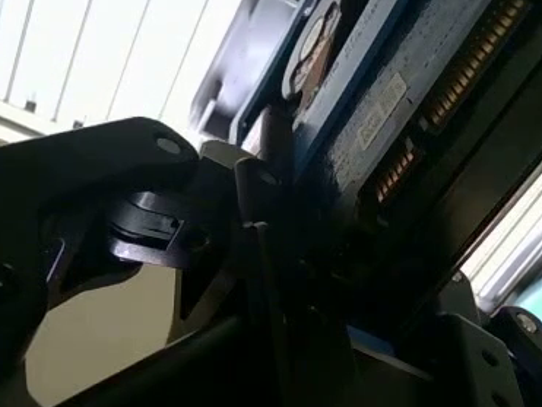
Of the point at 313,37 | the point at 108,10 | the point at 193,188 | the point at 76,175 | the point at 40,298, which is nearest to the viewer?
the point at 40,298

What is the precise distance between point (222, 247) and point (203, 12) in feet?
1.19

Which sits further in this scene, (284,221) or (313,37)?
(313,37)

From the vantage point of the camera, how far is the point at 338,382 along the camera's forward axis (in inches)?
3.04

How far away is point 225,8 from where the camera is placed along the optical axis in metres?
0.44

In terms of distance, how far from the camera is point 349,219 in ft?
0.36

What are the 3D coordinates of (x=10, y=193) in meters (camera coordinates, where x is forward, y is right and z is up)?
(0.084, -0.037, 0.001)

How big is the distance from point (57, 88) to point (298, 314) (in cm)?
45.0

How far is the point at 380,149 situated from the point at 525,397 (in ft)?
0.19

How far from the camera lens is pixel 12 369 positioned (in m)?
0.07

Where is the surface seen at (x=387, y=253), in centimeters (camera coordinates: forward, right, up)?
(10.8, 2.2, -0.9)

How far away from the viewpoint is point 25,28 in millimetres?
458

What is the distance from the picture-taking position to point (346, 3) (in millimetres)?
155

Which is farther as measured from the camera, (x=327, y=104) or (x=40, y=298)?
(x=327, y=104)

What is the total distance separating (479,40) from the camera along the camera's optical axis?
95 mm

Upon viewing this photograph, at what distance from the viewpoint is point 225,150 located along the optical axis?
0.428ft

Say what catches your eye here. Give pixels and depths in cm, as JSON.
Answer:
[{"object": "disk", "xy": [424, 66], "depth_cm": 10.6}]

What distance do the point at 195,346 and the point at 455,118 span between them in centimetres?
5.7
